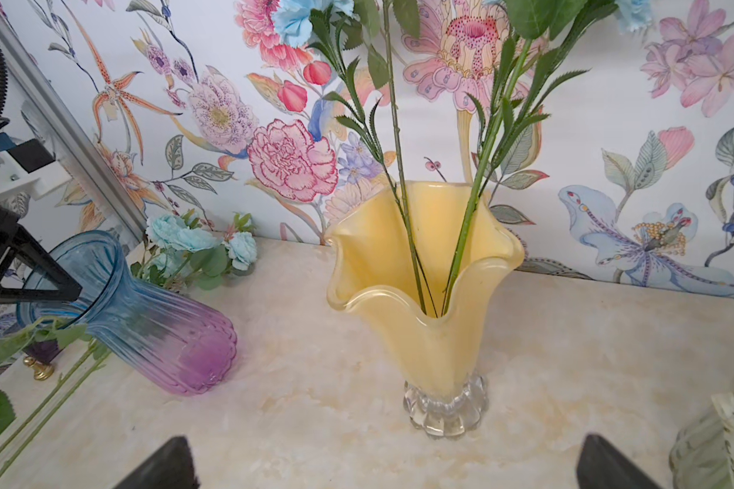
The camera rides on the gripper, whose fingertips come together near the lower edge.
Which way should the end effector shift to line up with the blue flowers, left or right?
left

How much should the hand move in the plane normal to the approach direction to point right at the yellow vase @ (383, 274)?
4 mm left, 93 mm down

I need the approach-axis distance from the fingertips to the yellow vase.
237 mm

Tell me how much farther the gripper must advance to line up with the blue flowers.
290 mm

